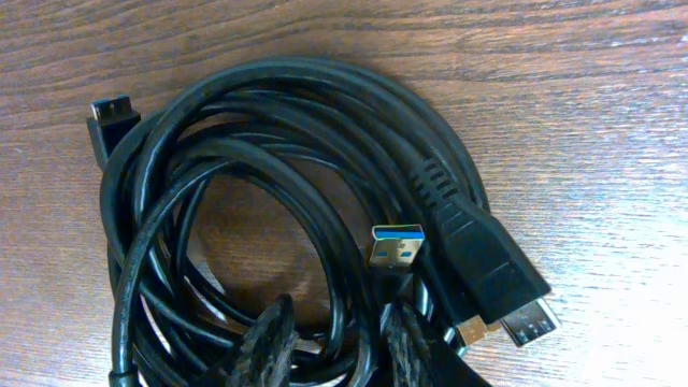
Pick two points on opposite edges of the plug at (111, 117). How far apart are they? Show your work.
Actual span: about 1.9 cm
Endpoints: (92, 143), (127, 96)
Apparent span = sqrt((127 - 92)^2 + (143 - 96)^2) = 59 px
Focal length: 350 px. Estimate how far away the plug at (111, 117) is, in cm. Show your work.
Distance from the camera = focal length * actual span / apparent span = 350 * 1.9 / 59 = 11.3 cm
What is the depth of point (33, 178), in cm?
16.6
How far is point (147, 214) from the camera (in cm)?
10.3
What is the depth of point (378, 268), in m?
0.088
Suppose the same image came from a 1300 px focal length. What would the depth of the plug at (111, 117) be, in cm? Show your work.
Distance from the camera = focal length * actual span / apparent span = 1300 * 1.9 / 59 = 41.9 cm
